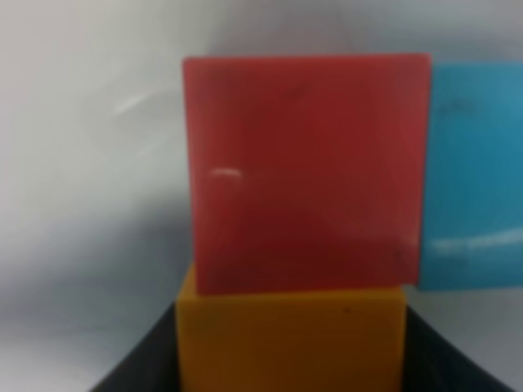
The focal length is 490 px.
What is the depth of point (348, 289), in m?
0.093
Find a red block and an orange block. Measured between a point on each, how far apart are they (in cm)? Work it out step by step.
Red block: pixel (303, 167), depth ≈ 8.7 cm
Orange block: pixel (292, 336), depth ≈ 9.2 cm
Difference across the image ≈ 3.1 cm
Depth difference = 9.2 - 8.7 = 0.5 cm
Straight-line distance = sqrt(difference across the image^2 + depth difference^2) = sqrt(3.1^2 + 0.5^2) = 3.1 cm
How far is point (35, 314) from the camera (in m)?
0.130
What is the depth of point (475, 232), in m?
0.101
